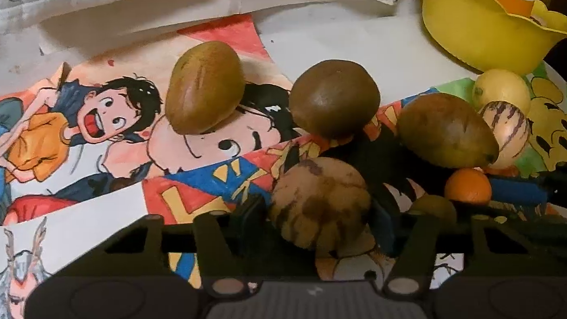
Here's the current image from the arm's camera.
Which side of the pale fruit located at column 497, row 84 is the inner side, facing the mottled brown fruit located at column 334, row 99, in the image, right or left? Left
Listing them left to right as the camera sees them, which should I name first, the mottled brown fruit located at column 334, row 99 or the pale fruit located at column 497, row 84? The mottled brown fruit
